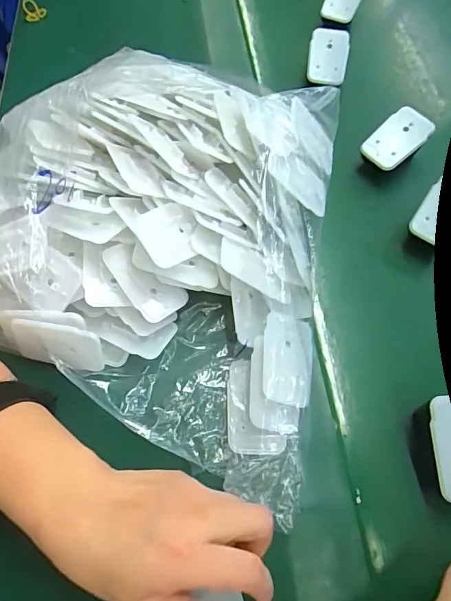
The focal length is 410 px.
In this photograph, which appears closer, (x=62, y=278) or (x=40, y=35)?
(x=62, y=278)

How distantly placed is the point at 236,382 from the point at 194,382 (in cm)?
3.3

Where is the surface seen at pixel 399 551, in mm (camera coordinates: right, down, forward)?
(119, 172, 278)

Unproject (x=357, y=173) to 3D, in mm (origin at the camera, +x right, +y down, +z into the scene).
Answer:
(139, -133, 424)

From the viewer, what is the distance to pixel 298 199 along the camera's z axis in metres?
0.33

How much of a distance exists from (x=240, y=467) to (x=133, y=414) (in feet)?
0.28

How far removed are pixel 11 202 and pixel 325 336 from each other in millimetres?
282

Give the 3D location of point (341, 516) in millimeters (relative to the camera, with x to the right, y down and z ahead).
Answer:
(81, 150, 282)

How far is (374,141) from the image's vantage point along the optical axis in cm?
40.0

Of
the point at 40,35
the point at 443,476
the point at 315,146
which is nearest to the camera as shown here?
the point at 443,476

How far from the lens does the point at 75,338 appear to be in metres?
0.30

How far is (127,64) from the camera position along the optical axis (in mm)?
361

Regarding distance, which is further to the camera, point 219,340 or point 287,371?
point 219,340

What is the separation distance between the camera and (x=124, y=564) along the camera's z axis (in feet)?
0.69

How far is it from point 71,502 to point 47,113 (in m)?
0.32

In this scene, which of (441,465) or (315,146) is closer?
(441,465)

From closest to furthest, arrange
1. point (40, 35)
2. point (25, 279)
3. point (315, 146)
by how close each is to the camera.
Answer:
point (25, 279), point (315, 146), point (40, 35)

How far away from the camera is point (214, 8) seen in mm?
699

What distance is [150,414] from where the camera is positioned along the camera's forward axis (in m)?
0.30

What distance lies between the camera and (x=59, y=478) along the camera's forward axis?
0.24m

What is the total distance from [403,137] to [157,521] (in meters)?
0.39

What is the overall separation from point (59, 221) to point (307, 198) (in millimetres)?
198

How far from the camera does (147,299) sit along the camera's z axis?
1.048 ft
